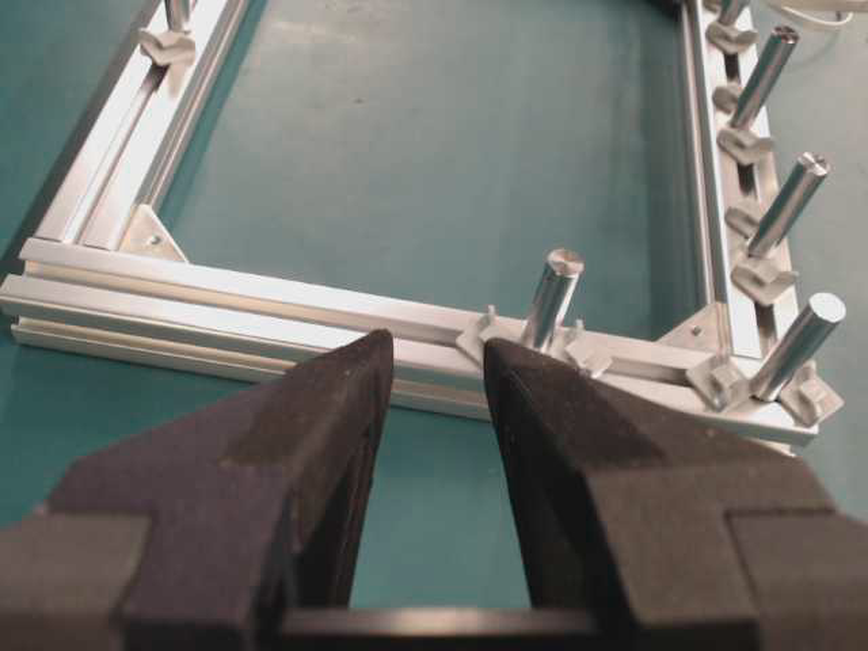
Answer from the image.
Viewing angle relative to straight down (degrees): 36°
